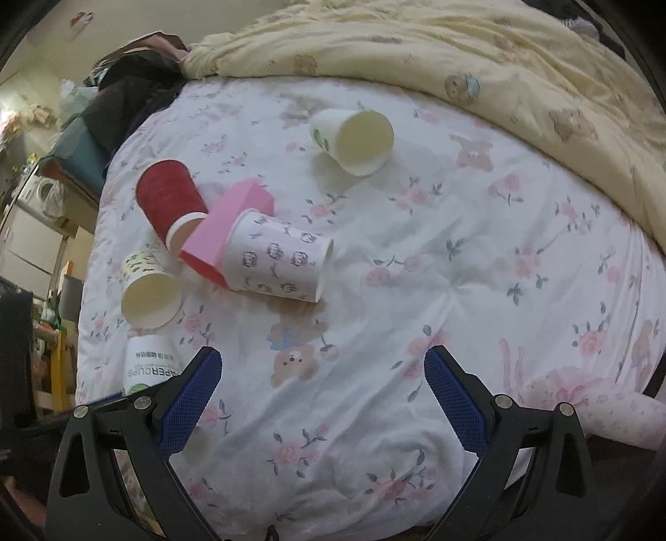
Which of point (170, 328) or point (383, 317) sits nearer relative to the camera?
point (383, 317)

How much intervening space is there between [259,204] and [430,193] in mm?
163

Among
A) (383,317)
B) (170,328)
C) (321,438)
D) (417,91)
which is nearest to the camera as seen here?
(321,438)

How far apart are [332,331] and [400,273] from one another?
71 mm

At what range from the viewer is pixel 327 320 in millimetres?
201

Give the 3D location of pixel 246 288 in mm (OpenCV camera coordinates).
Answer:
(-60, 9, 197)

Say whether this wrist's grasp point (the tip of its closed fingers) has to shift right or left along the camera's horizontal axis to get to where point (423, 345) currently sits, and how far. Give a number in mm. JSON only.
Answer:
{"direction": "right", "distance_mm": 73}

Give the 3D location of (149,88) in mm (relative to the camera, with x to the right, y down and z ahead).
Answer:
(-704, -763, 641)

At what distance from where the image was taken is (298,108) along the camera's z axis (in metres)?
0.35

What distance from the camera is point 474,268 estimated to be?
0.18 meters

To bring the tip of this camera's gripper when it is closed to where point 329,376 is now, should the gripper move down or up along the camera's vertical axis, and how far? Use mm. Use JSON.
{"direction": "down", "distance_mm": 37}

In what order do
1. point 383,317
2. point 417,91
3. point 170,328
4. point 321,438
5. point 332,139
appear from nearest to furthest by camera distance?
point 321,438 < point 383,317 < point 332,139 < point 170,328 < point 417,91

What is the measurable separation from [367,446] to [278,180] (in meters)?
0.29

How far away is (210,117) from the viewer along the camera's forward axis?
0.42 metres

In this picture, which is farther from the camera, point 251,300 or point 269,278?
point 251,300

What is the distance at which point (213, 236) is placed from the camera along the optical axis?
0.20 m

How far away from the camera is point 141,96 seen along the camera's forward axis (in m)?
0.61

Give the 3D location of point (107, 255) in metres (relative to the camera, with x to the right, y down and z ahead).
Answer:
(-0.362, -0.036, 0.317)

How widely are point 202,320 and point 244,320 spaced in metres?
0.05

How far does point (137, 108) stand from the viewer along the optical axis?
0.60m

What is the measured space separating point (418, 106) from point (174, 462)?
0.50 m

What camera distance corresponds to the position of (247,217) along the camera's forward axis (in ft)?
0.61

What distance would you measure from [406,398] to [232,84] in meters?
0.70

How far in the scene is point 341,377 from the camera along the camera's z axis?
177 mm

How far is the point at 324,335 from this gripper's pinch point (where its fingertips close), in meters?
0.07

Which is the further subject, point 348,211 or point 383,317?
point 348,211

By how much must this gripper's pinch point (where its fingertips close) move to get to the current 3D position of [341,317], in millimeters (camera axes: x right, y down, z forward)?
(14, -5, 70)
